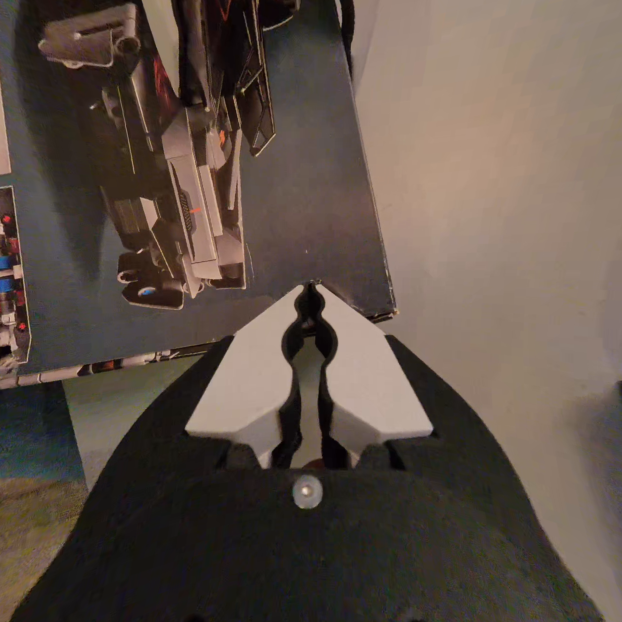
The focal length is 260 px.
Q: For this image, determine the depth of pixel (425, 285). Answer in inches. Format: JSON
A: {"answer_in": 7.5}
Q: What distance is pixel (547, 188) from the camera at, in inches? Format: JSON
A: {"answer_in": 7.3}
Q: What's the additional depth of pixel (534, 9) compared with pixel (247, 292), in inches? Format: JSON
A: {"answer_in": 2.4}
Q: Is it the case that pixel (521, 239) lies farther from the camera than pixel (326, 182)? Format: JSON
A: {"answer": true}
